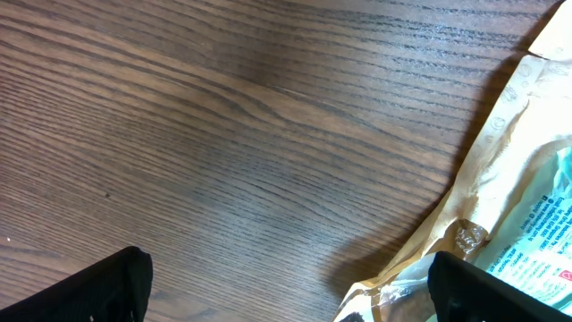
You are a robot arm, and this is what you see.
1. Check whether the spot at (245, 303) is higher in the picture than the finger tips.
no
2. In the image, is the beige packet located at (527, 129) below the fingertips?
no
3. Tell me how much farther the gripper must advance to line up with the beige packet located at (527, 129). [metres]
0.050
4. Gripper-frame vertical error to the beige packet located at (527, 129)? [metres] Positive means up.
0.029
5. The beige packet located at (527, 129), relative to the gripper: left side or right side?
right
